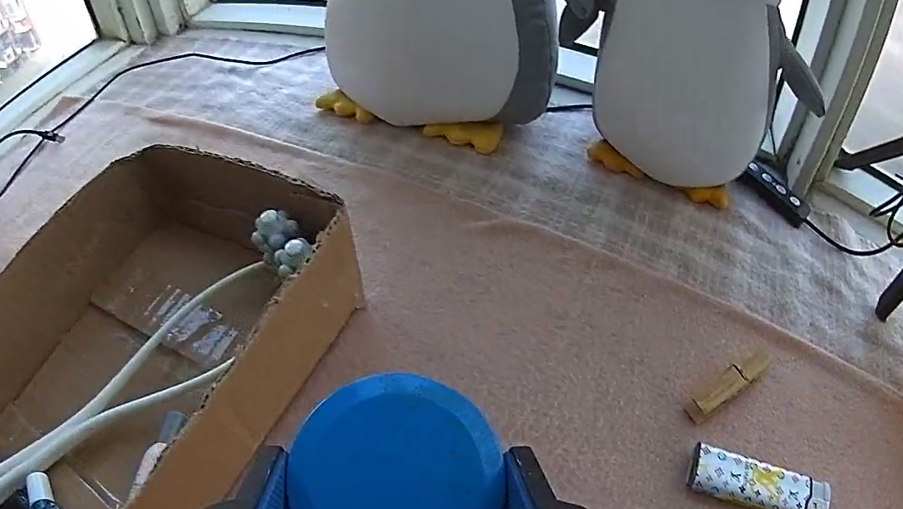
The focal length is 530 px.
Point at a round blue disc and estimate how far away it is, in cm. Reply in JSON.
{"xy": [393, 467], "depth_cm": 10.7}
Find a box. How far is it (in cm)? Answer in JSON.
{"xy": [153, 229], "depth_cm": 32.0}
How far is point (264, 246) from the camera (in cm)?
25.2
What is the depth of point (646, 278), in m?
0.27
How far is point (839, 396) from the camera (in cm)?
21.6
